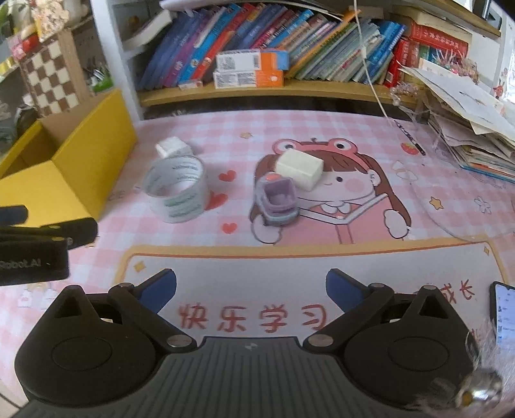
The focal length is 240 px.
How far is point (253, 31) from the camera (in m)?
0.410
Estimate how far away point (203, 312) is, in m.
0.211
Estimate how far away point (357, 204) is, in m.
0.282
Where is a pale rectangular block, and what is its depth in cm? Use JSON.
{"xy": [301, 169], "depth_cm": 28.9}
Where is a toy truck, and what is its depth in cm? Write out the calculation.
Location: (278, 200)
Opposite edges: (254, 203), (296, 195)
Apparent size = √((296 − 254)² + (203 − 195)²) = 43 px
Physical size ≈ 4.9 cm
Depth = focal length × physical size ÷ apparent size = 240 × 4.9 ÷ 43 = 27.3 cm
